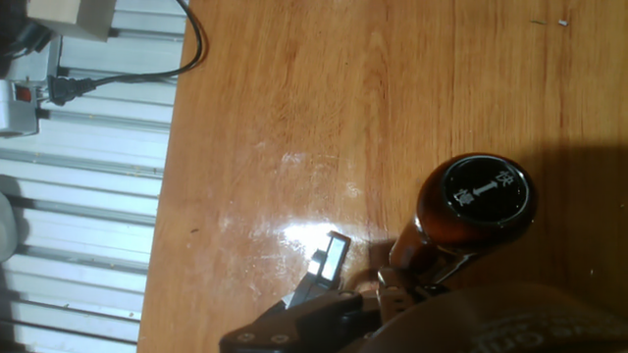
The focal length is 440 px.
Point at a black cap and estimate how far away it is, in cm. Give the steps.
Location: (485, 182)
Edges: (443, 186), (530, 192)
Size in pixels = √((530 - 443)² + (192 - 186)²) = 87 px
Actual size ≈ 3.4 cm
Depth = focal length · actual size / size in pixels = 440 · 3.4 / 87 = 17.2 cm
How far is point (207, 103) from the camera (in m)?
0.425
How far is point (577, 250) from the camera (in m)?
0.378
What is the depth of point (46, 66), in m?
0.439
